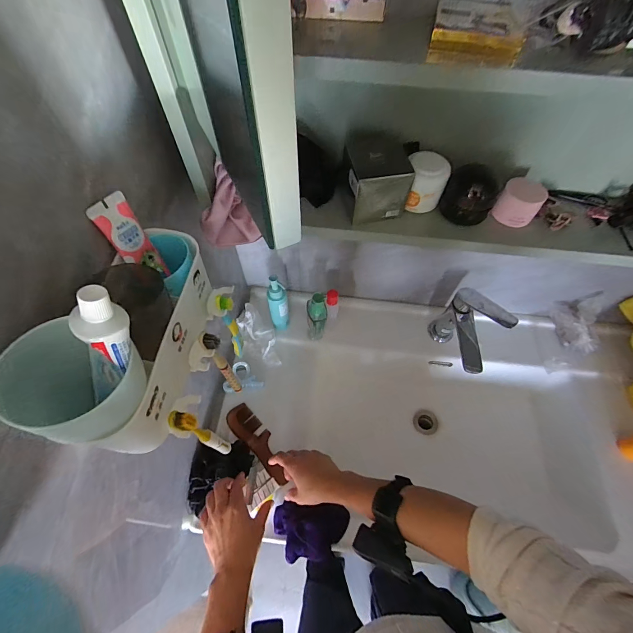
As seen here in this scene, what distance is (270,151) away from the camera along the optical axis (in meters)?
0.149

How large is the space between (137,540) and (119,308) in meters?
0.361

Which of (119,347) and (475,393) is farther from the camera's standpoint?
(475,393)

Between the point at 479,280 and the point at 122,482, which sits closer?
the point at 122,482

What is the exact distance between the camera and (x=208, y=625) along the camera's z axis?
0.368 meters

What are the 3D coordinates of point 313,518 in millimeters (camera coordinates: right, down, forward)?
(-5, 326, 522)

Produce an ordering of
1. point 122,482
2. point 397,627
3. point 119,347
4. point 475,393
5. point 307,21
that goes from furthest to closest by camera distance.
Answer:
point 475,393
point 397,627
point 122,482
point 307,21
point 119,347

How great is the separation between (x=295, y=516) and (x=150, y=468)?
0.237 m

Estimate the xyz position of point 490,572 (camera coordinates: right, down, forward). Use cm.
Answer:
(16.1, 23.7, 29.9)

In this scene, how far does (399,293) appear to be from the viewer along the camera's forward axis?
74.1 centimetres

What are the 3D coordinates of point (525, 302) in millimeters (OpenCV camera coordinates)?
(456, -30, 707)

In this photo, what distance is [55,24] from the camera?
22.6cm

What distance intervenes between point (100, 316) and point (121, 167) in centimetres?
18.5

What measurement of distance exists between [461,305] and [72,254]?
57.7 cm

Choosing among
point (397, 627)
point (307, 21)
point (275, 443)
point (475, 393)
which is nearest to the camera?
point (307, 21)

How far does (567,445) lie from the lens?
0.646 metres

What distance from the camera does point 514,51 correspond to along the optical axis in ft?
0.898

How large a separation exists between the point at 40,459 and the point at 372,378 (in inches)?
26.49

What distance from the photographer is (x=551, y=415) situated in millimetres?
673

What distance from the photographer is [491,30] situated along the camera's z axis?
0.903ft

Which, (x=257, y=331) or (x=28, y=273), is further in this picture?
(x=257, y=331)

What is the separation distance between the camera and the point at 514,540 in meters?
0.294

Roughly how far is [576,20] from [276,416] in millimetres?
643
